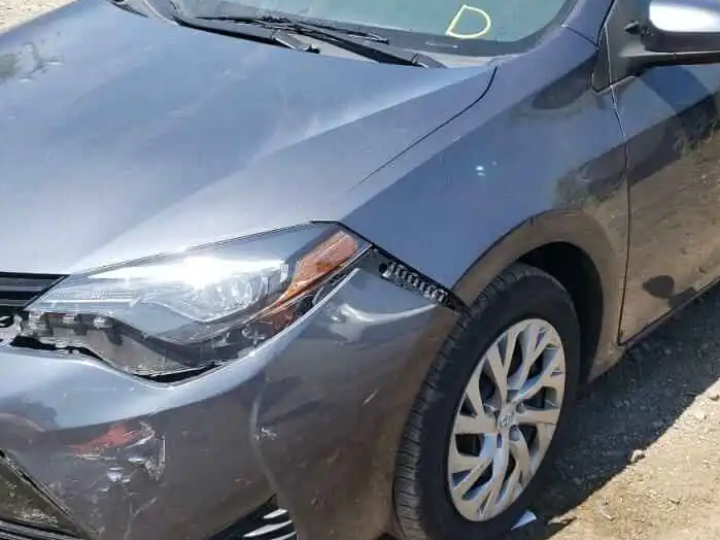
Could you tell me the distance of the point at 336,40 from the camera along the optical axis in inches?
114

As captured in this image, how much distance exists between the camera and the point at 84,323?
211 cm

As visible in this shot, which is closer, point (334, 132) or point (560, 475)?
point (334, 132)

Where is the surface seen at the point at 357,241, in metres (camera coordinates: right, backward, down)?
(0.00, -2.24, -0.06)

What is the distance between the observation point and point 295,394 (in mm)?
2139

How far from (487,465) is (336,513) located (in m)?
0.49

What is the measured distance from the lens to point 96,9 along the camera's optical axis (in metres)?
3.40

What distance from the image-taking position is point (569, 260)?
9.15ft

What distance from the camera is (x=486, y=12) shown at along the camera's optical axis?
2926 mm

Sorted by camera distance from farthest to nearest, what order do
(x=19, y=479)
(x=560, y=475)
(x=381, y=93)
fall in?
(x=560, y=475) > (x=381, y=93) > (x=19, y=479)

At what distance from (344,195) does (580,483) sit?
1.30 metres

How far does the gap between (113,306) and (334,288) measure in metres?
0.43

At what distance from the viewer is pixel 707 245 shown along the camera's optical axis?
3.36 m

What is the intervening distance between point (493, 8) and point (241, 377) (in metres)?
1.36

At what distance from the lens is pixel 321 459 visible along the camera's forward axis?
2.22m

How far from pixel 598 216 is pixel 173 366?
1196 millimetres

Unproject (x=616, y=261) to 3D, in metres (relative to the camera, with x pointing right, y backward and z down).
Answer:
(0.67, -2.90, -0.02)

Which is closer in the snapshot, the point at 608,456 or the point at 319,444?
the point at 319,444

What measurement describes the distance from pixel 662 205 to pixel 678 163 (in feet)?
0.42

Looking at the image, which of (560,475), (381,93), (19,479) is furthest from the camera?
(560,475)

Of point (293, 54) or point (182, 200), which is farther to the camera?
point (293, 54)

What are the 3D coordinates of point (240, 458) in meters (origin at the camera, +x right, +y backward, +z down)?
(-0.23, -2.12, 0.36)

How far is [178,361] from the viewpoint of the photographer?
2.11 metres
